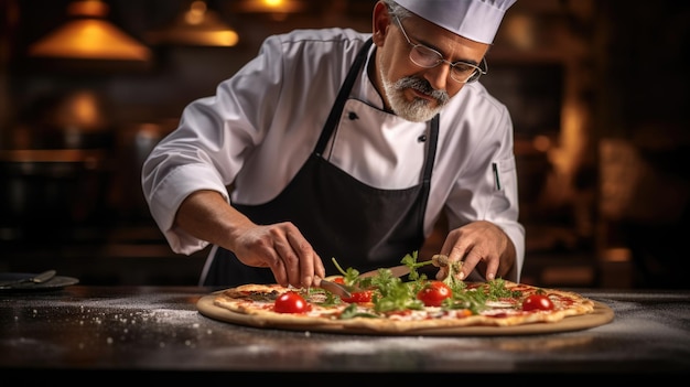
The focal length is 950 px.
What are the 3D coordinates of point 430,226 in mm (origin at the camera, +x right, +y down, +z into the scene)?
(265, 103, 2936)

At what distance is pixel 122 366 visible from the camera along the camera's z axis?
1448mm

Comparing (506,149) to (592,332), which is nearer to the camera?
(592,332)

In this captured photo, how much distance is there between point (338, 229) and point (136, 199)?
4089 mm

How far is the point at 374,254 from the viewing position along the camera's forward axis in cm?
281

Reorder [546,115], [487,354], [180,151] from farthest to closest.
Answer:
[546,115] > [180,151] > [487,354]

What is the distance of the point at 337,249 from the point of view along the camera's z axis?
9.25ft

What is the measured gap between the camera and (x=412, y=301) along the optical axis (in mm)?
2080

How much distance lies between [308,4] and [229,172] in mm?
3362

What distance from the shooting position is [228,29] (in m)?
6.06

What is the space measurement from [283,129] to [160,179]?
461mm

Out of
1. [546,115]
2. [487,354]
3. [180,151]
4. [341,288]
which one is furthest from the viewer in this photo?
[546,115]

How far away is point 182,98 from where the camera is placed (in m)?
6.86

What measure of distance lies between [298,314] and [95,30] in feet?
15.6

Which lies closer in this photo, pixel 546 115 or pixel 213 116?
pixel 213 116

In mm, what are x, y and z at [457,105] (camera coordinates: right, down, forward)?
(349, -272, 2920)

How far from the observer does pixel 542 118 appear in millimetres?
6508

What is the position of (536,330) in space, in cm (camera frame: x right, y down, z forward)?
(37, 26, 182)

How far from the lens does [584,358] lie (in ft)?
5.15

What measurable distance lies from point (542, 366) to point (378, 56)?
143 cm

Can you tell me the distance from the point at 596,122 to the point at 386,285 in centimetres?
434

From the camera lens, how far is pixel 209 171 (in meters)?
2.55

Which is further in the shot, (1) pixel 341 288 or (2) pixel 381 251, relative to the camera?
(2) pixel 381 251
